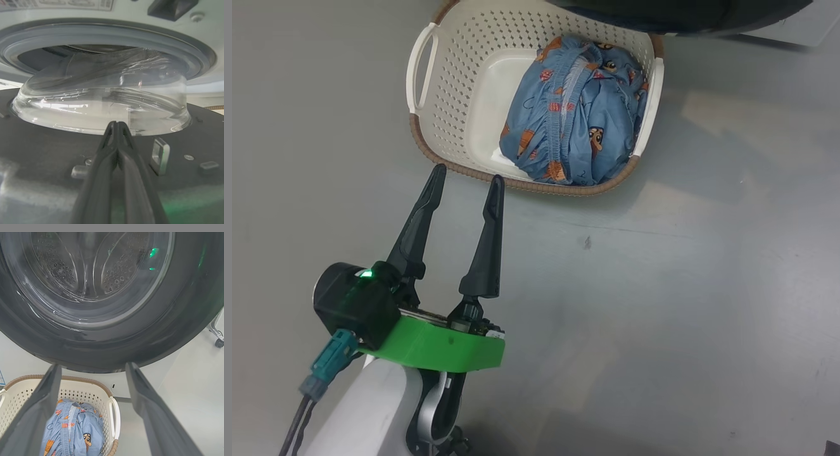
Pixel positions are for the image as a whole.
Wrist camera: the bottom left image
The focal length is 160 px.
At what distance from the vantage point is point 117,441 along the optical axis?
1.111 ft

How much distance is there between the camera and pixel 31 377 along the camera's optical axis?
427mm

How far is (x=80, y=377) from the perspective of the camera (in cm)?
46.9

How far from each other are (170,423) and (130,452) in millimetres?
489

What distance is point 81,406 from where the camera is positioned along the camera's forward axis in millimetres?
480

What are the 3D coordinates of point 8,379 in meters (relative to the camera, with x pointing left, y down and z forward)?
(0.331, 0.113, 0.486)

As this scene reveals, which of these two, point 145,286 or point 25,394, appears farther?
point 25,394

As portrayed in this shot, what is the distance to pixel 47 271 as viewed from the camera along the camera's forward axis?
367mm

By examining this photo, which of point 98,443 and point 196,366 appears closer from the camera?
point 98,443

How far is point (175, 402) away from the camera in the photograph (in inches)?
25.89

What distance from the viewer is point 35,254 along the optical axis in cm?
34.0

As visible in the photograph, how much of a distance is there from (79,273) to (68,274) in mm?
27

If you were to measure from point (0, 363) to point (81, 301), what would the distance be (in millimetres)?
302

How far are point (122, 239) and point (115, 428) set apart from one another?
0.397 metres

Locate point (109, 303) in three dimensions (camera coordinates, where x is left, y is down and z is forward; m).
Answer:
(0.008, -0.097, 0.404)

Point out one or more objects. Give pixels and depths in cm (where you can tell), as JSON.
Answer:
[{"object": "basket", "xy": [17, 395], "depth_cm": 41.9}, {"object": "washing machine door", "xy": [178, 322]}, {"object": "castor", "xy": [219, 341], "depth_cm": 109.7}]

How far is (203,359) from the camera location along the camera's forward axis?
0.962 meters
